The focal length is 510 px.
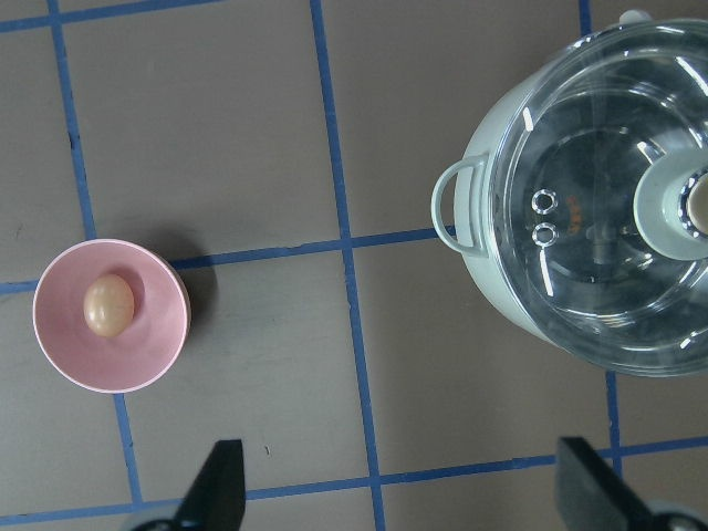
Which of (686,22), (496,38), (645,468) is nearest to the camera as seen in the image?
(686,22)

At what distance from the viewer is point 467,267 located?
482 mm

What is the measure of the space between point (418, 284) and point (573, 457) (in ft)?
1.171

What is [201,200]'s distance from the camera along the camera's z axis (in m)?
0.484

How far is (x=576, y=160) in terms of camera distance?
1.313ft

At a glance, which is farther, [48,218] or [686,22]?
[48,218]

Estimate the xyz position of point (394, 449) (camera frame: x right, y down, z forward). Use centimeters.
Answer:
(3.5, 18.3, 50.6)

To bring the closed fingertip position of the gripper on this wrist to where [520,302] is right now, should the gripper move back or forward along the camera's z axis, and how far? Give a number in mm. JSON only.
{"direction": "forward", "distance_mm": 190}

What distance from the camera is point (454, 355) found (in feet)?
1.625

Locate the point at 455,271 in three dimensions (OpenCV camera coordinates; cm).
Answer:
(9.2, 0.7, 48.7)

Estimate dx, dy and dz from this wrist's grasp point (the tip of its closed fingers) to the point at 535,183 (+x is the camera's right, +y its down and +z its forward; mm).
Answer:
(124, -121, 231)

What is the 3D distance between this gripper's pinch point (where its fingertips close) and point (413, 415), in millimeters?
356

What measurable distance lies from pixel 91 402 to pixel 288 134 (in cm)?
32.7

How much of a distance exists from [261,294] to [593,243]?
0.296 m

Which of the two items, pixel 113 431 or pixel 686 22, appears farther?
pixel 113 431

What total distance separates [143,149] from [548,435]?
1.563ft

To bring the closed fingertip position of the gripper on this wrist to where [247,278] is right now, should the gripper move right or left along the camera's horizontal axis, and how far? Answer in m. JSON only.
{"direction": "left", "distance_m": 0.119}

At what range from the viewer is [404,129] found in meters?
0.474

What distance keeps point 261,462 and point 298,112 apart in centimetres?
34.3

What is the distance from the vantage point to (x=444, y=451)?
1.658 ft

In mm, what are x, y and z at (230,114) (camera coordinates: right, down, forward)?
(-119, -139, 475)

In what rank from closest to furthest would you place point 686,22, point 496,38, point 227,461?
1. point 227,461
2. point 686,22
3. point 496,38

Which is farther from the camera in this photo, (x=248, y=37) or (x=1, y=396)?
(x=1, y=396)

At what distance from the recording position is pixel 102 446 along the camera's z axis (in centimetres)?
51.0

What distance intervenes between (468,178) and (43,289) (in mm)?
369

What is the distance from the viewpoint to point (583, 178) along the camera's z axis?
15.81 inches

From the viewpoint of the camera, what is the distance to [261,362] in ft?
1.637
